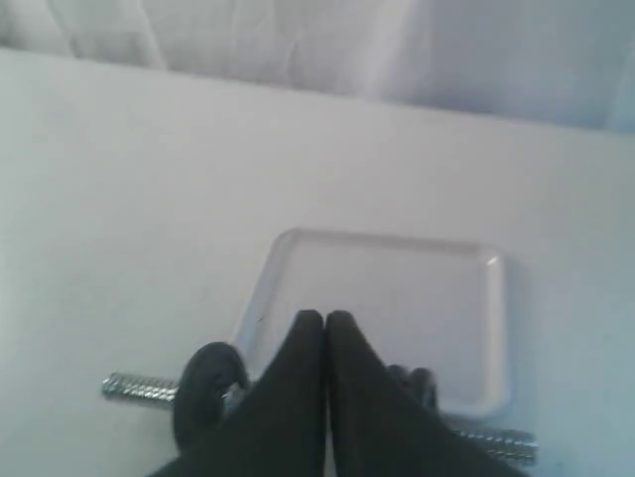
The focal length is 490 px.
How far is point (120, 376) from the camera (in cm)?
48.4
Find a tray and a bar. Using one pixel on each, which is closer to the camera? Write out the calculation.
Tray: at (397, 288), depth ≈ 53.0 cm
Bar: at (140, 389), depth ≈ 47.1 cm
Depths: 47.1 < 53.0
Closer: bar
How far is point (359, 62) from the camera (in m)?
0.707
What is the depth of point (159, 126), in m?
0.800
